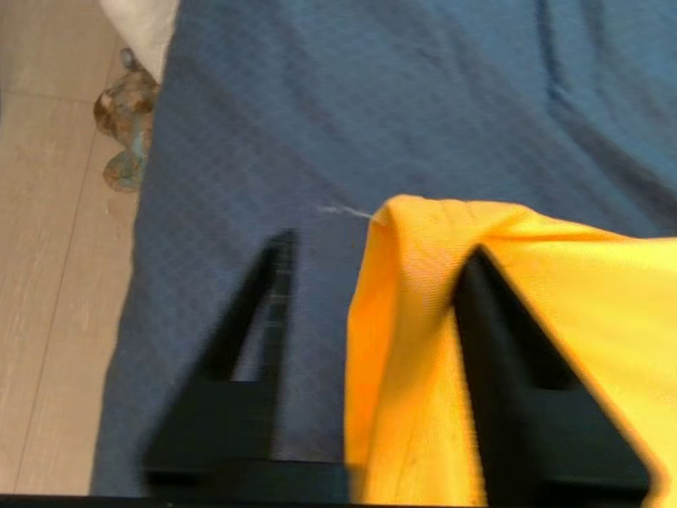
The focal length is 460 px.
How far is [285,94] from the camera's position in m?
0.22

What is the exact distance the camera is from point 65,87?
2.420 ft

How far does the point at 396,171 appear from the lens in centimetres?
21.7

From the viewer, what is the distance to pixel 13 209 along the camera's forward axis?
701 mm

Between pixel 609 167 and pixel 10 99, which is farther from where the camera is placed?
pixel 10 99

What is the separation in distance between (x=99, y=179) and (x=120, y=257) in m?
0.13

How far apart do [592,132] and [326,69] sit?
0.452ft

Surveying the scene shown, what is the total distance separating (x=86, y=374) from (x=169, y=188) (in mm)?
598

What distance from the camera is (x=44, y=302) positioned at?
2.260ft

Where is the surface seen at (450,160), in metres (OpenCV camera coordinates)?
(0.054, -0.045, 0.222)

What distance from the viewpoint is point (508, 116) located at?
0.23 metres

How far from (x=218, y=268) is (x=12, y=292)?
656 millimetres

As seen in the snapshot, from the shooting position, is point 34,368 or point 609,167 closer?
point 609,167

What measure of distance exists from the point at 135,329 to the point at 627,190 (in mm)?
245

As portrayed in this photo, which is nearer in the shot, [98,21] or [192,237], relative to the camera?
[192,237]

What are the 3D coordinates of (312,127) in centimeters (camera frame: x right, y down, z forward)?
(-1.2, -5.9, 21.6)

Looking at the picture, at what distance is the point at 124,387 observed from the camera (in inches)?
7.72

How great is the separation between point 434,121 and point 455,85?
0.075 feet

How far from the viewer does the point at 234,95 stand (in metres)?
0.22

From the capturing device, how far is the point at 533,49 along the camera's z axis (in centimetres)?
24.0

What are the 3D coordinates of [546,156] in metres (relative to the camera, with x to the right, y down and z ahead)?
(0.103, -0.048, 0.229)
